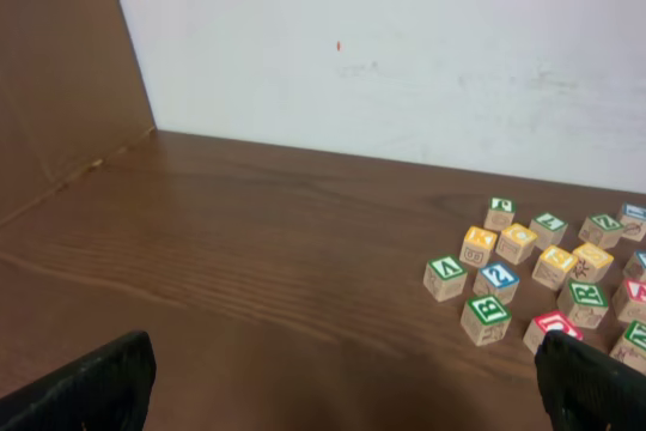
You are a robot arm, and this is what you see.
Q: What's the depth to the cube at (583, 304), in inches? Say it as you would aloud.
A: fourteen inches
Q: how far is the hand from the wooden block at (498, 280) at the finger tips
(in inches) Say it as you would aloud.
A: thirteen inches
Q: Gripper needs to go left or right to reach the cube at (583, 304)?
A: right
